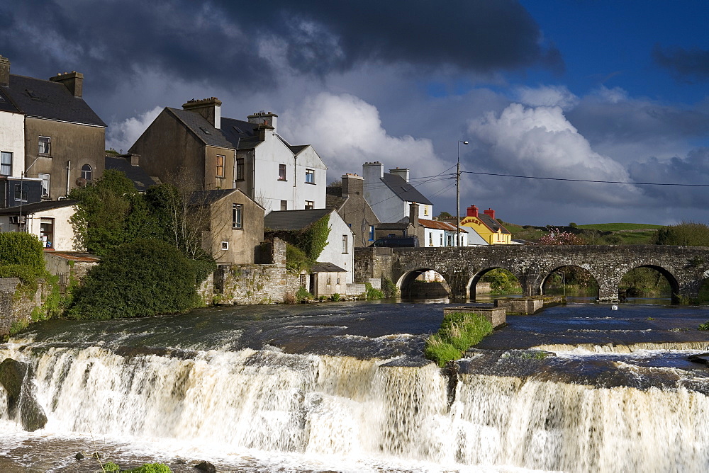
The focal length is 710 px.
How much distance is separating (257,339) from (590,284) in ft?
152

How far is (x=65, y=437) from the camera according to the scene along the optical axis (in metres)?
19.2

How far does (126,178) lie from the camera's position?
135 ft

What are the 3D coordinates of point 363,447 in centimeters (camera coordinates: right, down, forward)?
(21, 513, 1709)

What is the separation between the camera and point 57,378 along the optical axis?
21.7 meters

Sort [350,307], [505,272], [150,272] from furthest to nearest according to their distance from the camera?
[505,272], [350,307], [150,272]

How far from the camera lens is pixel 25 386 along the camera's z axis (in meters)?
21.2

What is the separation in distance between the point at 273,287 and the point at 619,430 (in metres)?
27.4

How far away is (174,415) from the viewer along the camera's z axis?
760 inches

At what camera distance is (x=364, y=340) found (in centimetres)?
2244

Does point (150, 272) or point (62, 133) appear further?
point (62, 133)

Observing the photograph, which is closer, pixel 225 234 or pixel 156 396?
pixel 156 396

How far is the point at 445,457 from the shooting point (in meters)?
16.2

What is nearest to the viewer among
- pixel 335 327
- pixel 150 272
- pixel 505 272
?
pixel 335 327

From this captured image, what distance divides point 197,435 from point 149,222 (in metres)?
23.3

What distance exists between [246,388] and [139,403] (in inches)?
132

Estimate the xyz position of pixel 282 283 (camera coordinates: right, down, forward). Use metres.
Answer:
(-4.16, 2.72, 40.78)

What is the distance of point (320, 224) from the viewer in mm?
46438

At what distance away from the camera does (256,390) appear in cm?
1898

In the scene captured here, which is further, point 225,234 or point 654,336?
point 225,234

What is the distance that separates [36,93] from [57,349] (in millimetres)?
25565

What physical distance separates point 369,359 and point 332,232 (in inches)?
1150

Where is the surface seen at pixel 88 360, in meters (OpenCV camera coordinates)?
(-8.27, 3.85, 21.97)
